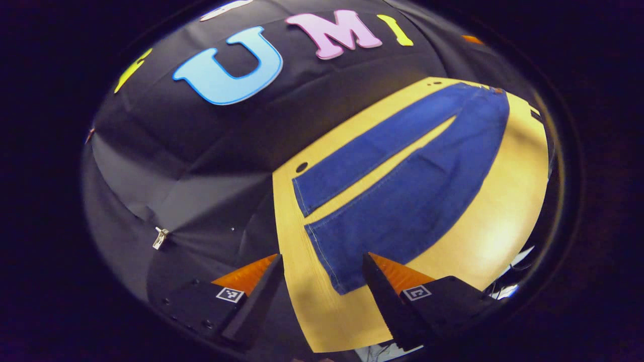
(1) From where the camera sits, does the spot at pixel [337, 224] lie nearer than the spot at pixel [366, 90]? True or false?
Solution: True.
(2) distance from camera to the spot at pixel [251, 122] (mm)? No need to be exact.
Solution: Around 483 millimeters.
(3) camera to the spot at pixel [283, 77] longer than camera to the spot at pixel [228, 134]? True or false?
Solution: False.
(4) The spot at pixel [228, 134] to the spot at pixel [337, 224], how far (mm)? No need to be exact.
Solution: approx 484 millimeters
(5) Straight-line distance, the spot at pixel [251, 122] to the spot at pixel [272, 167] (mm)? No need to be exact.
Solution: They're about 233 millimeters apart.
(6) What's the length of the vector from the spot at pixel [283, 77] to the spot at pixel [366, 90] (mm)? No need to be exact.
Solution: It comes to 334 millimeters.
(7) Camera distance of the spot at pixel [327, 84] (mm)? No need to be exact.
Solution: The camera is 478 millimeters from the spot at pixel [327, 84].
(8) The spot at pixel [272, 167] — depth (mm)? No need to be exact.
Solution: Maybe 645 millimeters.
